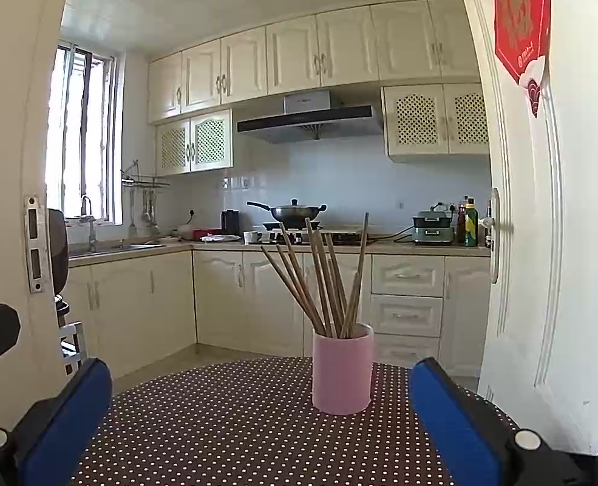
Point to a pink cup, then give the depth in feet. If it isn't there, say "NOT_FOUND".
(342, 369), 1.5 feet
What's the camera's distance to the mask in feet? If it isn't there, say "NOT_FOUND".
NOT_FOUND
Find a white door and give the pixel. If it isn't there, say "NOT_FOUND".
(577, 254)
